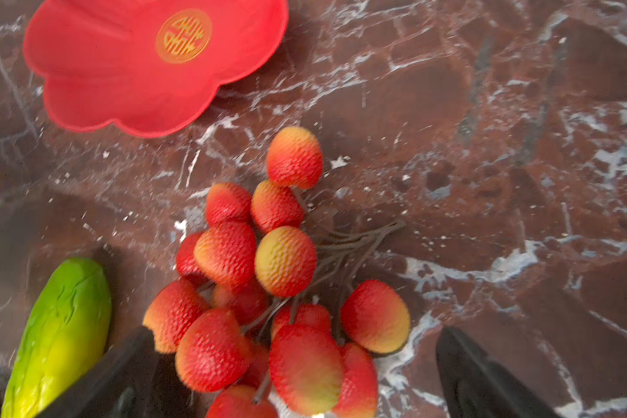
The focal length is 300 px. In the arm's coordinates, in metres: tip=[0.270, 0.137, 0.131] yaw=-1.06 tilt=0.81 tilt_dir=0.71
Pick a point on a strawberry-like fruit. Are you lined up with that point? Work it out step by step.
Strawberry-like fruit: pixel (296, 158)
Where the gripper would land, going straight down: (321, 308)
Offset right in the image ≈ -0.010 m
Offset up in the image ≈ 0.083 m
Image right, in the arm's axes = (cos(yaw), sin(yaw)) = (cos(-1.06), sin(-1.06)) = (0.489, -0.872)
Image up, in the arm's axes = (-sin(yaw), cos(yaw)) = (0.872, 0.489)
Move = offset right · image right + offset up · image up = -0.010 · (0.489, -0.872) + 0.083 · (0.872, 0.489) = (0.067, 0.049) m
New position = tip + move = (0.270, 0.137) + (0.067, 0.049) = (0.337, 0.186) m
Length of the move = √(0.067² + 0.049²) = 0.083 m
Lined up (within 0.02 m)? 0.083 ≥ 0.02, so no
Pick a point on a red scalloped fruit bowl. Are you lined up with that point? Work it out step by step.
Red scalloped fruit bowl: pixel (160, 20)
Where the gripper would land, going straight down: (321, 308)
Offset right in the image ≈ -0.162 m
Offset up in the image ≈ 0.257 m
Image right, in the arm's axes = (cos(yaw), sin(yaw)) = (cos(-1.06), sin(-1.06)) = (0.489, -0.872)
Image up, in the arm's axes = (-sin(yaw), cos(yaw)) = (0.872, 0.489)
Move = offset right · image right + offset up · image up = -0.162 · (0.489, -0.872) + 0.257 · (0.872, 0.489) = (0.145, 0.267) m
New position = tip + move = (0.270, 0.137) + (0.145, 0.267) = (0.415, 0.404) m
Length of the move = √(0.145² + 0.267²) = 0.304 m
Lined up (within 0.02 m)? 0.304 ≥ 0.02, so no
